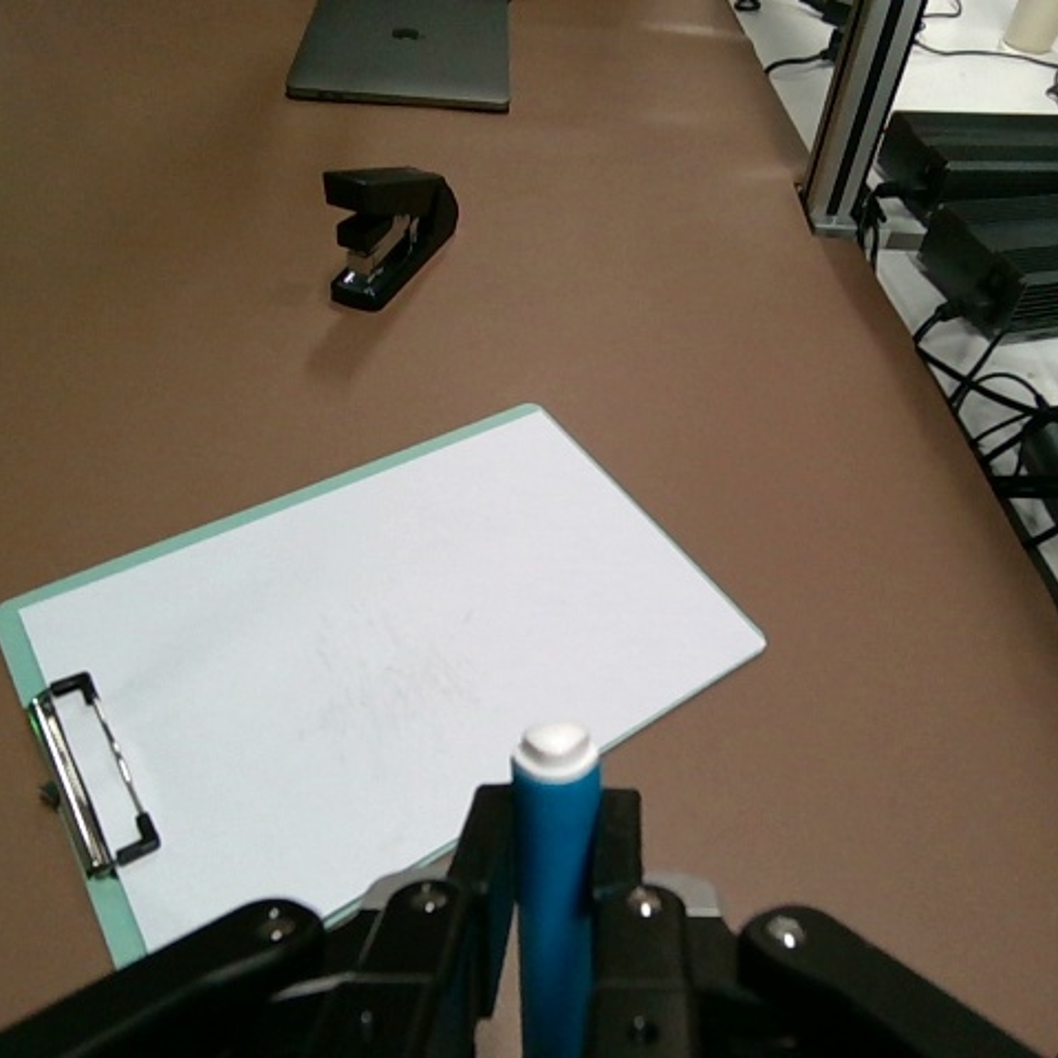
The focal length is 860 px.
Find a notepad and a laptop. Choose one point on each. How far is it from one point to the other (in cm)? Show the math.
Notepad: at (316, 666), depth: about 39.9 cm
Laptop: at (419, 54), depth: about 88.1 cm
Gap in the image plane: about 56.5 cm
Depth gap = 88.1 - 39.9 = 48.2 cm
Straight-line distance = sqrt(gap in the image plane^2 + depth gap^2) = sqrt(56.5^2 + 48.2^2) = 74.3 cm
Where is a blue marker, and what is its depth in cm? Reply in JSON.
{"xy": [556, 770], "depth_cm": 14.5}
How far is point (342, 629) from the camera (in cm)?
41.5
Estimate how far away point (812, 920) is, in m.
0.11
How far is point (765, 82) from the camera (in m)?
0.97
